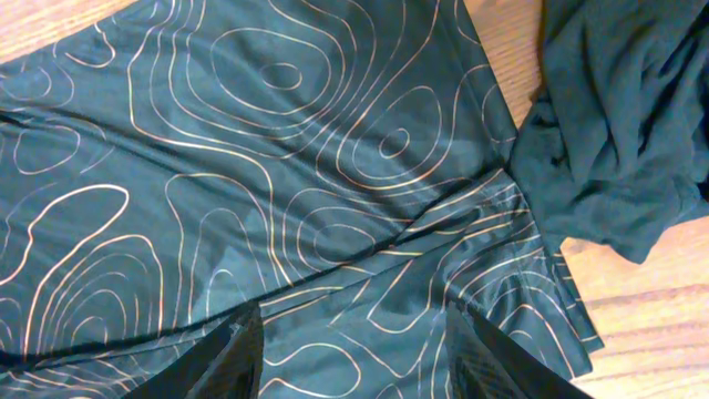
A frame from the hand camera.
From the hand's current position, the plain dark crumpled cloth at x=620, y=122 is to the right.
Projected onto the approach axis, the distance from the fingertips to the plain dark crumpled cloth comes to 12.0 centimetres.
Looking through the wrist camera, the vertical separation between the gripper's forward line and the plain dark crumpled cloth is 2.9 centimetres up.
